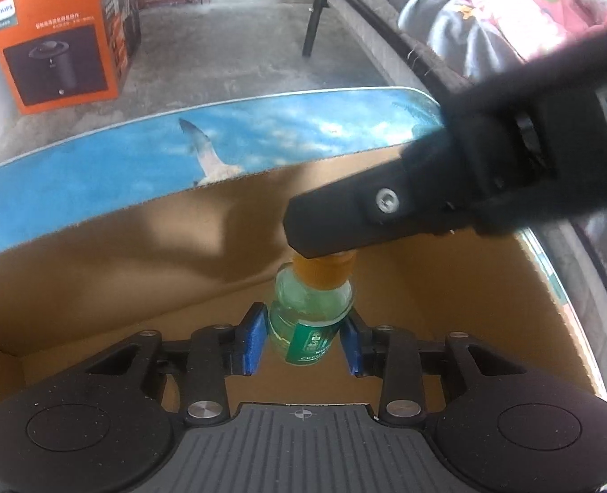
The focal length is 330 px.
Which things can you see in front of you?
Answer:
I can see a small capped bottle, an open cardboard box, an orange printed box, some fabric and my black gripper with blue fingertips.
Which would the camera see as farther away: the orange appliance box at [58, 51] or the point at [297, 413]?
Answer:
Farther: the orange appliance box at [58, 51]
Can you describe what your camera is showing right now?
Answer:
My gripper is holding a small green bottle with an orange cap over an open cardboard box, with a concrete floor and an orange box behind it.
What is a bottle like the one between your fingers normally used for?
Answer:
Holding liquid.
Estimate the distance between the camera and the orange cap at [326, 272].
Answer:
I'd say 106 mm.
